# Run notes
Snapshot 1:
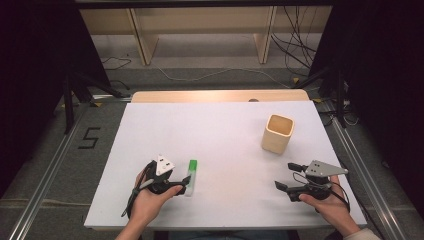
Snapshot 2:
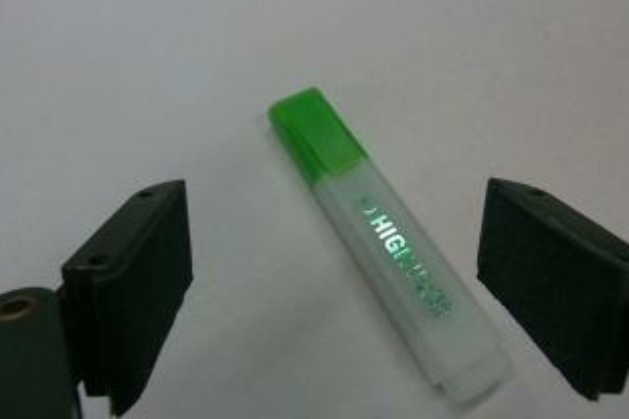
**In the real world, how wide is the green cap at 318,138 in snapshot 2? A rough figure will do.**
24 mm

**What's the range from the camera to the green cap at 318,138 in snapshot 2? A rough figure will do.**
175 mm

